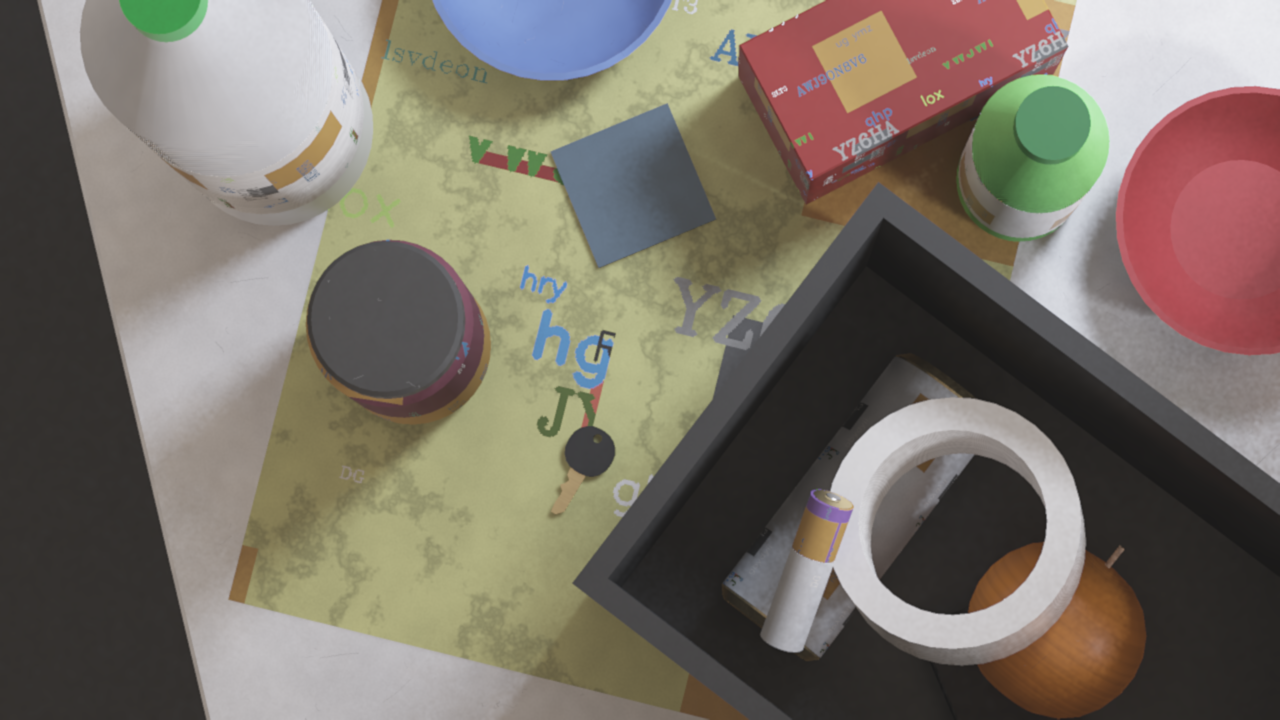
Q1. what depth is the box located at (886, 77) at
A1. 1.44 m

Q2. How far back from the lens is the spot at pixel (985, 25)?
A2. 1.44 m

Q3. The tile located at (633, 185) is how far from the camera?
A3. 1.51 m

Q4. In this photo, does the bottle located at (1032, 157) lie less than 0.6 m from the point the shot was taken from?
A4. nope

